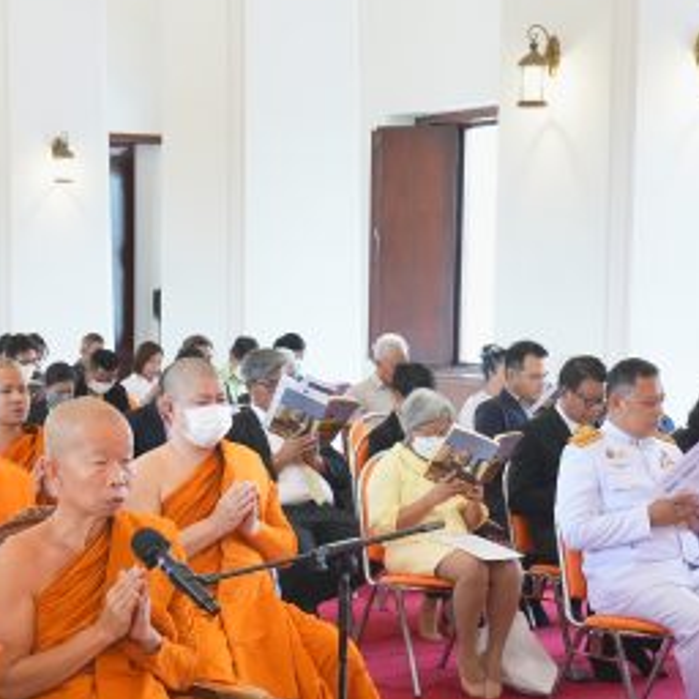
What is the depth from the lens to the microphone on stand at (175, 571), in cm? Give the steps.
Opposite edges: (134, 531), (216, 613)
Physical size across the line of sight ~ 25.7 cm
Apparent size = sqrt((216 - 134)**2 + (613 - 531)**2) = 116 px
Focal length ~ 1850 px
Distance from the camera = focal length * physical size / apparent size = 1850 * 25.7 / 116 = 409.9 cm
